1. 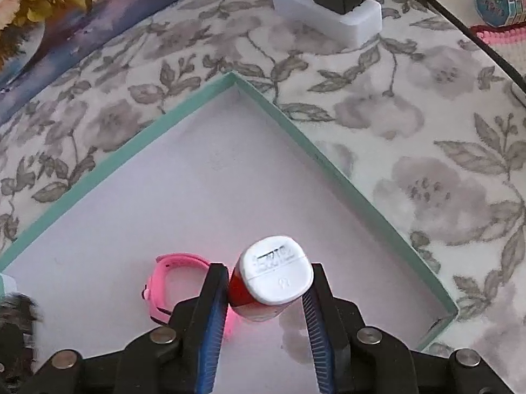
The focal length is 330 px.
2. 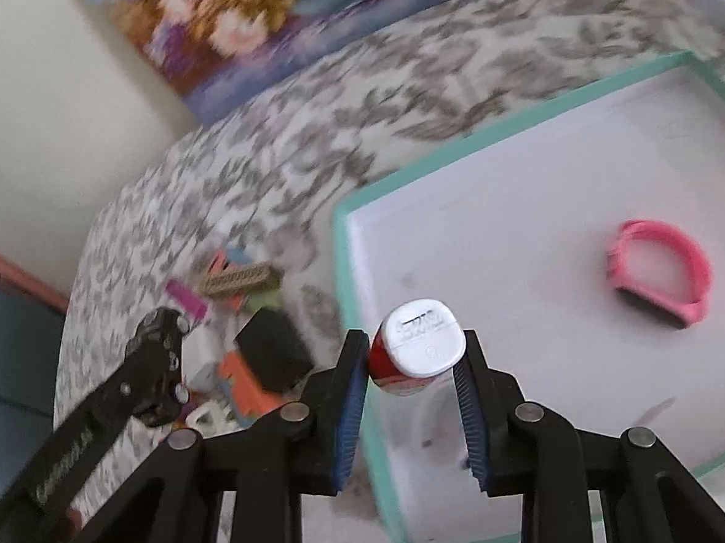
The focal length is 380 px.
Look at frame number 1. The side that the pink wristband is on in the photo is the left.
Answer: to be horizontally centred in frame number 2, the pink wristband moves left.
